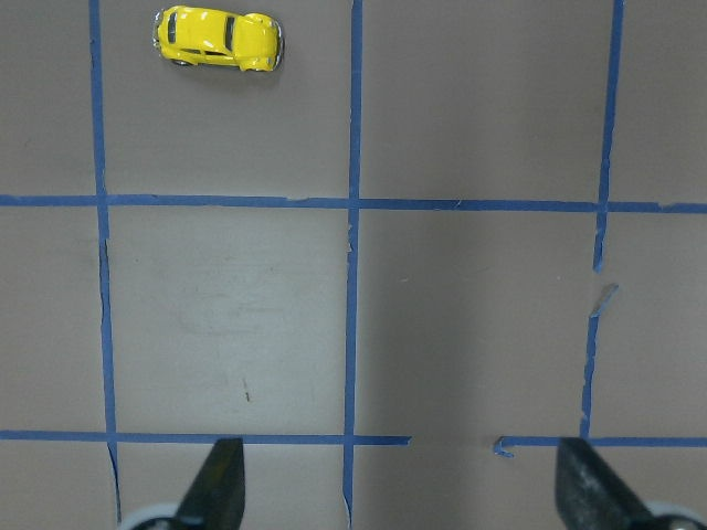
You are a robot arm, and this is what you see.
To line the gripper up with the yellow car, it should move 6.2 inches to the left and 9.0 inches up.
